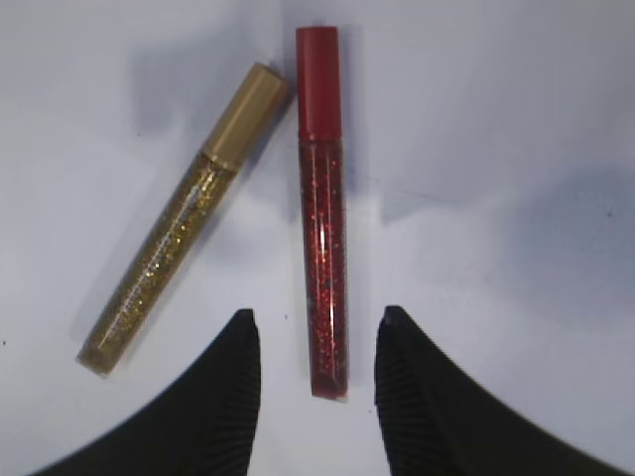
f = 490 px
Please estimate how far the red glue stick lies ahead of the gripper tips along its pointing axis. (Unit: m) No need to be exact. about 0.04 m
